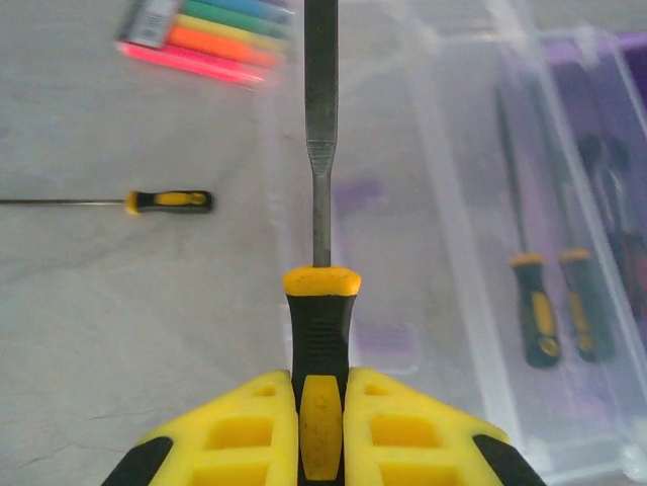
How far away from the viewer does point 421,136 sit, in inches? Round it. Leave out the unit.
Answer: 13
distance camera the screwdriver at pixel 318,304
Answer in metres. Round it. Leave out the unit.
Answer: 0.09
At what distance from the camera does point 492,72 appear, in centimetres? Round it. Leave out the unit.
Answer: 28
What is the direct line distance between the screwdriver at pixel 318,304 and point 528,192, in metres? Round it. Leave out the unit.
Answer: 0.22
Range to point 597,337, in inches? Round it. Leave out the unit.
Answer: 9
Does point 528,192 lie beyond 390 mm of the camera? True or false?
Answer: false
